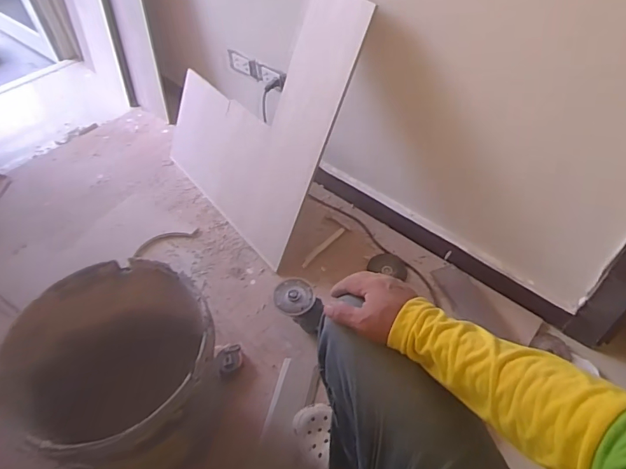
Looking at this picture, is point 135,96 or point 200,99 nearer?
point 200,99

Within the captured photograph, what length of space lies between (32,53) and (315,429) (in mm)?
2255

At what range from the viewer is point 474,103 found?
1010mm

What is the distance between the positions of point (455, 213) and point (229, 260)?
1.984 ft

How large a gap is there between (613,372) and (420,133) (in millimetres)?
704

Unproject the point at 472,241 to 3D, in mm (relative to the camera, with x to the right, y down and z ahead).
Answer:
(393, 18, 1104)

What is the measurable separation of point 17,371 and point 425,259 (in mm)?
889

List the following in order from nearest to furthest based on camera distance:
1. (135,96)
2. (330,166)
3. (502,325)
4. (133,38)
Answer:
(502,325) < (330,166) < (133,38) < (135,96)

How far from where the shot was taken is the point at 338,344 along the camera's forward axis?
579 mm

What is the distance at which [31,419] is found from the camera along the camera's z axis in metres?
0.81

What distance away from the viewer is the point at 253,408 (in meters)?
1.00

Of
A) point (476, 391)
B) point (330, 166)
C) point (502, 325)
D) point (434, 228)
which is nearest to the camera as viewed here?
point (476, 391)

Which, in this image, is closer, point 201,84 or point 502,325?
point 502,325

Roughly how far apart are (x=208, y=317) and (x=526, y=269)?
0.72m

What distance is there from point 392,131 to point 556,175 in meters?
0.39

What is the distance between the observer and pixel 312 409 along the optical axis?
91.1 centimetres

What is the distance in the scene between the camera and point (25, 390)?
0.78 m

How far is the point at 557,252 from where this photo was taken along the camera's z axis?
977mm

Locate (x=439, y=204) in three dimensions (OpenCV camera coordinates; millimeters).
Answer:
(322, -77, 1139)

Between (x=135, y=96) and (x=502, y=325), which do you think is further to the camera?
(x=135, y=96)

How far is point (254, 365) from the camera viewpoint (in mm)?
1041

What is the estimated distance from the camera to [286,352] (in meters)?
1.03

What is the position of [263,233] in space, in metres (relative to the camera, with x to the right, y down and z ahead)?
(-0.129, -0.004, 1.206)
